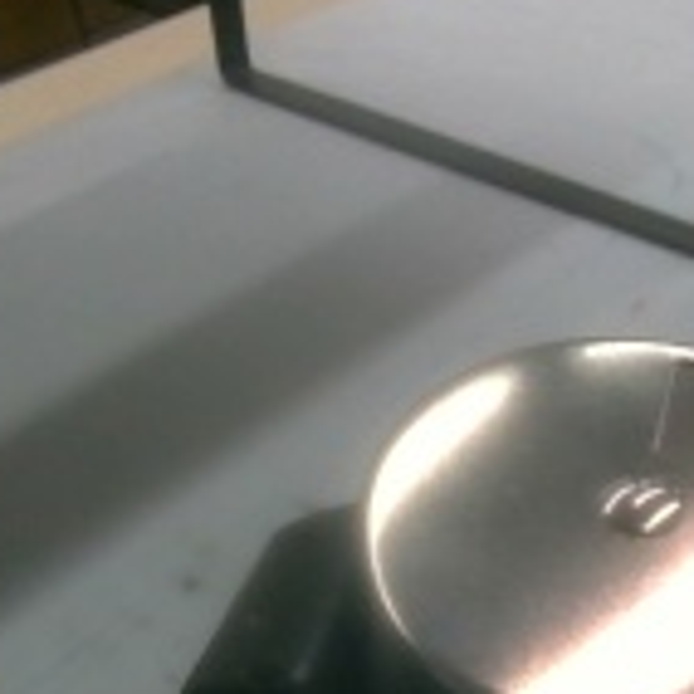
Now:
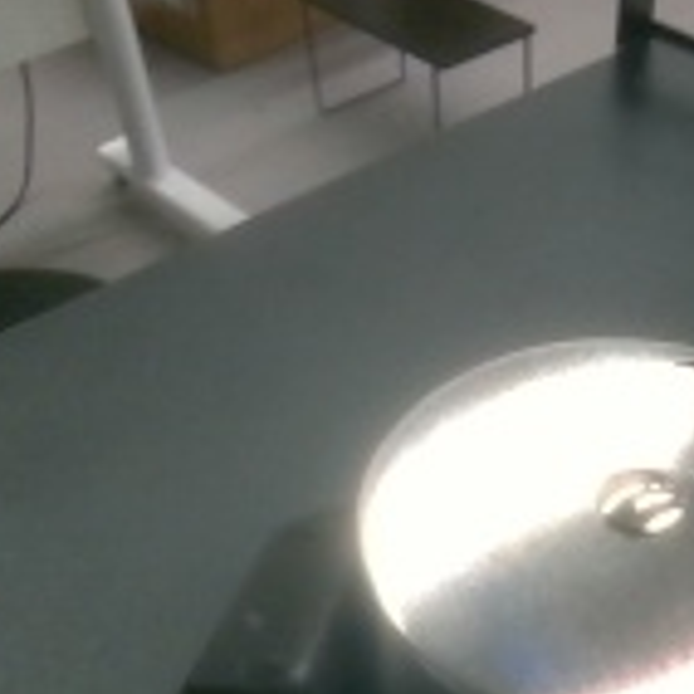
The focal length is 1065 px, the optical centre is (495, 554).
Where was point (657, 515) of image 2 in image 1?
moved
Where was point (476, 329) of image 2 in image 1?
out of view
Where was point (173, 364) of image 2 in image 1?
out of view
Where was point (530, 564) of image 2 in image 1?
moved
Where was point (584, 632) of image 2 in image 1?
moved
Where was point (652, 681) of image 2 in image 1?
moved
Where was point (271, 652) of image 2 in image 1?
on the gripper
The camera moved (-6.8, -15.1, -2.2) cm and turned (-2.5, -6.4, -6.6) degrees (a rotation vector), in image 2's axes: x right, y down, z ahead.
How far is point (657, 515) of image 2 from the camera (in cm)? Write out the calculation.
In image 1: it moved, so can't triangulate
Estimated depth ≈ 6.6 cm
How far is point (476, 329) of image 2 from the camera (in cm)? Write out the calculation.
In image 1: out of view, so can't triangulate
Estimated depth ≈ 21.8 cm
